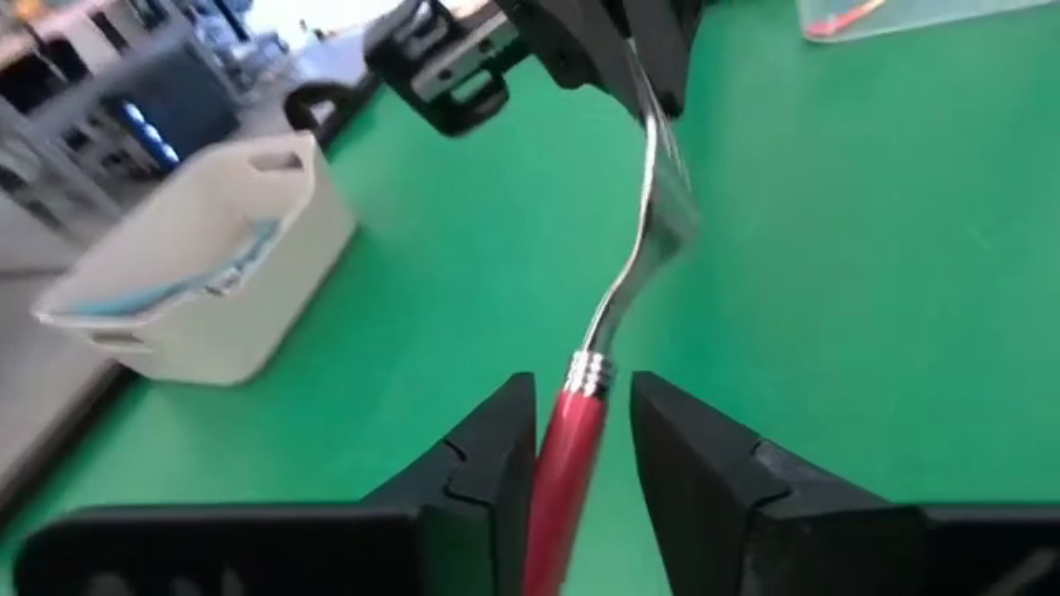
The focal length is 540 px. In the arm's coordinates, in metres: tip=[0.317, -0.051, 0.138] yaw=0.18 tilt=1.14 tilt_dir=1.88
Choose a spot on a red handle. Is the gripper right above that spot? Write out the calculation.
Red handle: at (563, 456)
Spot straight below the gripper: (585, 396)
Offset right in the image ≈ -0.004 m
Offset up in the image ≈ -0.013 m
Image right, in the arm's axes = (cos(yaw), sin(yaw)) = (cos(0.18), sin(0.18)) = (0.984, 0.179)
Image up, in the arm's axes = (-sin(yaw), cos(yaw)) = (-0.179, 0.984)
Move = offset right × image right + offset up × image up = -0.004 × (0.984, 0.179) + (-0.013) × (-0.179, 0.984) = (-0.002, -0.014) m
New position = tip + move = (0.317, -0.051) + (-0.002, -0.014) = (0.315, -0.065) m
Distance to move = √((-0.002)² + (-0.014)²) = 0.014 m
Lined up (within 0.02 m)? 0.014 < 0.02, so yes
